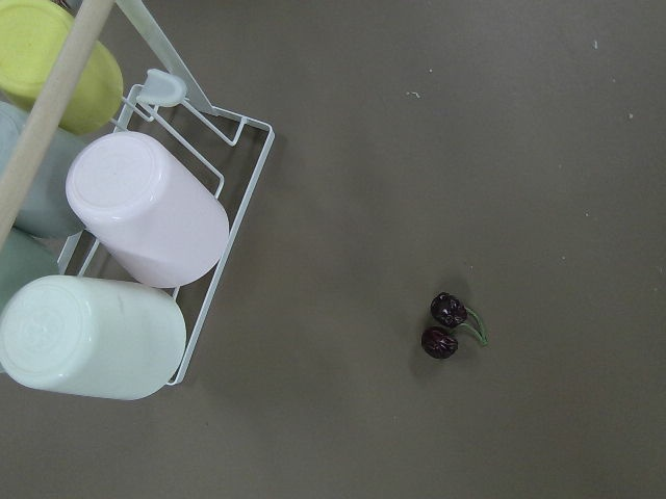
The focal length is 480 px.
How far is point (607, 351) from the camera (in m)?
0.378
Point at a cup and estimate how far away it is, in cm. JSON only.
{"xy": [149, 210], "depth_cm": 24.9}
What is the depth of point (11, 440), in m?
0.383
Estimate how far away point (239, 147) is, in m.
0.418
